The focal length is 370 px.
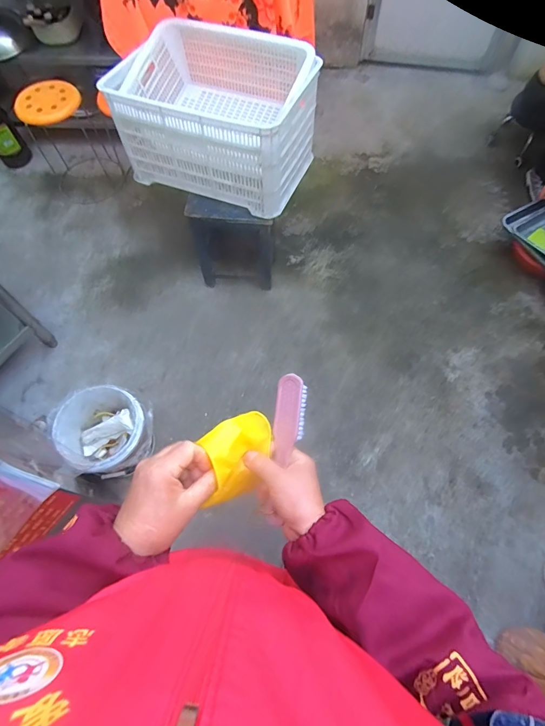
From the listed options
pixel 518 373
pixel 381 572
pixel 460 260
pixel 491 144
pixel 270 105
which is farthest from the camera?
pixel 491 144

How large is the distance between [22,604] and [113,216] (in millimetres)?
1894

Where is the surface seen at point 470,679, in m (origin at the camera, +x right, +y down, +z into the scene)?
(0.148, 0.237, 0.280)

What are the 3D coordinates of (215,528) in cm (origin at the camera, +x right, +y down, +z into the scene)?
(-18.8, 55.1, 124.8)

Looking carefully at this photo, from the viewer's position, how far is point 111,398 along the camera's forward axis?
128.8cm

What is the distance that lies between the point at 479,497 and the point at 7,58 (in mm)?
2718

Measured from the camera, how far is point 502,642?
3.481 feet

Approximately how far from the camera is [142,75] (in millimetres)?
1217

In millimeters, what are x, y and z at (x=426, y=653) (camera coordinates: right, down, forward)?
(121, 228, 293)

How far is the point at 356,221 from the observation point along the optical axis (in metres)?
1.82

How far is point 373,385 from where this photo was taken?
1.47m

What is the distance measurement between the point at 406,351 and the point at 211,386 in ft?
2.63

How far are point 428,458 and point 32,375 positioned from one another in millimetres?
1519

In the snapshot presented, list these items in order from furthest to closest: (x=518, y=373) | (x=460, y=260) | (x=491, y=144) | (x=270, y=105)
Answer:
(x=491, y=144) → (x=460, y=260) → (x=518, y=373) → (x=270, y=105)

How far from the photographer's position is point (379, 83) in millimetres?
2177

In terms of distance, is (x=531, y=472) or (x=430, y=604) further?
(x=531, y=472)

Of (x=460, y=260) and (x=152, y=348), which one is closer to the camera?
(x=152, y=348)

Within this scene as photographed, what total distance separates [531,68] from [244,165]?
192.3cm

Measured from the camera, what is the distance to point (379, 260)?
1721 millimetres

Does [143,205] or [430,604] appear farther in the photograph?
[143,205]

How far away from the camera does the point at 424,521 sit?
1.25 m

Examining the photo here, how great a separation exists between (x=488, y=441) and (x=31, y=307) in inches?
74.81

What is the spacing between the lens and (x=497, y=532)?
123.4 centimetres
